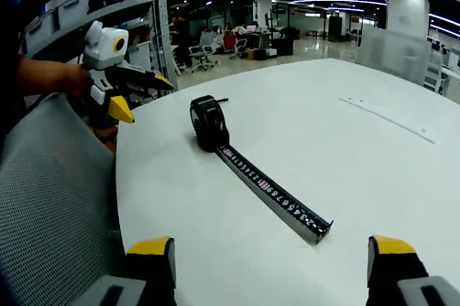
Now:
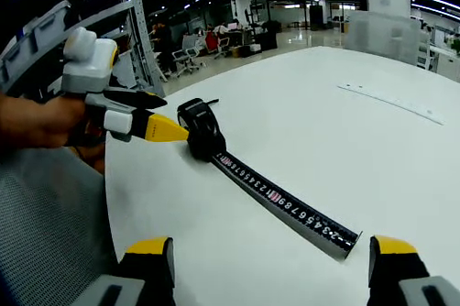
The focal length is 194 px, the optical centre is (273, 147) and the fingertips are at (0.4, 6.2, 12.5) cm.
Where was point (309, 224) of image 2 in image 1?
[289, 210]
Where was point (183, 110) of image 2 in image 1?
[196, 104]
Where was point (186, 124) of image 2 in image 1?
[197, 116]
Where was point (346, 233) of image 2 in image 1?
[320, 222]
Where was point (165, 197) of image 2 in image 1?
[170, 179]
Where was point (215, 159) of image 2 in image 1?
[219, 150]
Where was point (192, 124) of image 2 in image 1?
[203, 117]
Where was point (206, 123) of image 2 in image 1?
[214, 118]
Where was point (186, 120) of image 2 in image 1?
[197, 113]
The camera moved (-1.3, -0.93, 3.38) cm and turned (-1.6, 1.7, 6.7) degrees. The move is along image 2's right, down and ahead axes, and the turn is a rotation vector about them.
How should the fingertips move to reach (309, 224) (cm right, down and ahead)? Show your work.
Same point in image 1: (289, 210)
Lens distortion: too large to triangulate
Estimated depth ~ 17.8 cm
Right of the camera ~ 3.5 cm
Down from the camera ~ 7.5 cm
From the fingertips = (right, down, depth) - fingertips = (3.5, 7.5, 17.8) - (0.4, 6.2, 12.5) = (3.1, 1.3, 5.3) cm
Between the fingers? no
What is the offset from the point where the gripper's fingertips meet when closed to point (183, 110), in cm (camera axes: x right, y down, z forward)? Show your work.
Same point in image 1: (196, 104)
Lens distortion: small
Without the rotation = (196, 104) rotated by (1.6, -1.7, -6.7) degrees = (184, 108)
Disparity in y = 108 - 110 = -2 px, too small to triangulate
Estimated depth ~ 25.8 cm
Right of the camera ~ -13.1 cm
Down from the camera ~ -5.5 cm
From the fingertips = (right, down, depth) - fingertips = (-13.1, -5.5, 25.8) - (0.4, 6.2, 12.5) = (-13.5, -11.7, 13.3) cm
Between the fingers? no
